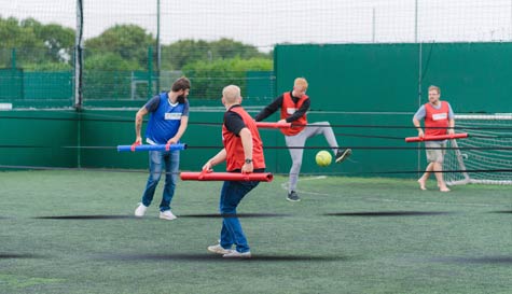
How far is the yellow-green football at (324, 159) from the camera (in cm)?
1671.9
